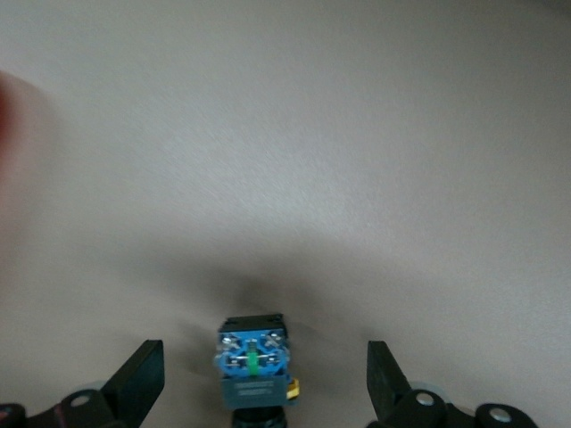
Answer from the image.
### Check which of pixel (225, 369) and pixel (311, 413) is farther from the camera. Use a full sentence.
For pixel (225, 369) versus pixel (311, 413), the deeper object is pixel (311, 413).

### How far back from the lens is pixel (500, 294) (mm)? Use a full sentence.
Pixel (500, 294) appears at a camera distance of 200 millimeters.

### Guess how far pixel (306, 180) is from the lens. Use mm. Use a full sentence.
The estimated depth of pixel (306, 180) from the camera is 198 millimeters.

